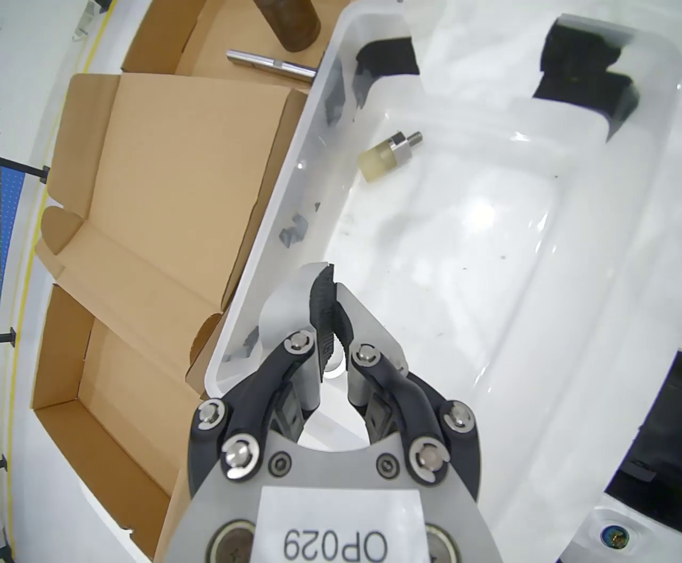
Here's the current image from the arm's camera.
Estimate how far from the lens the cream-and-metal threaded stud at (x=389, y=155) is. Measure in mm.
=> Around 222 mm.
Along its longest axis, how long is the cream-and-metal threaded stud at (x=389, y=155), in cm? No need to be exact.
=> That's around 6 cm.
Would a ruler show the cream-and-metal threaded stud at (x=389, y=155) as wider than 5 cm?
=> no
